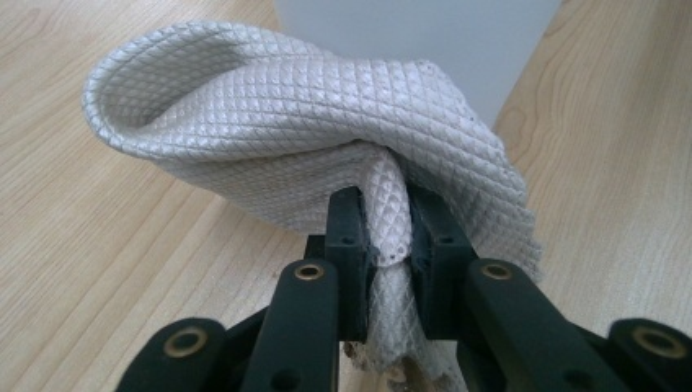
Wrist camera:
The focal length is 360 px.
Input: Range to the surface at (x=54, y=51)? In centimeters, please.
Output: 20.3 cm
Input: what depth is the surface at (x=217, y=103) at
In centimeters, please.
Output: 8.7 cm
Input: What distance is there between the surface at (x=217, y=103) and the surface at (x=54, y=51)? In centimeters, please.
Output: 19.0 cm
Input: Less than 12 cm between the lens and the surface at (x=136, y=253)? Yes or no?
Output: No
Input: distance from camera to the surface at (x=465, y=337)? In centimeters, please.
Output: 7.2 cm
